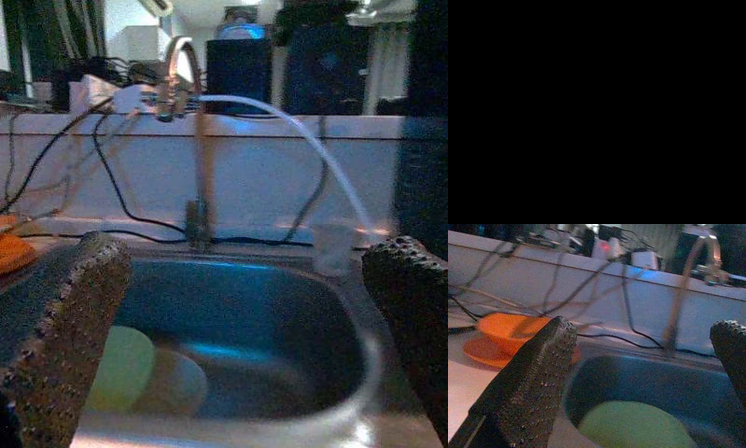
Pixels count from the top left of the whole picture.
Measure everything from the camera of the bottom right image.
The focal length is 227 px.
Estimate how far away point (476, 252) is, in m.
0.644
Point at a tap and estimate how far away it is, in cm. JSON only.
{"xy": [713, 252], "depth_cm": 45.1}
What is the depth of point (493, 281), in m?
0.653
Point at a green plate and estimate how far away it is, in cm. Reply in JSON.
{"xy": [636, 425], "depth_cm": 45.9}
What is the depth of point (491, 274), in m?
0.651
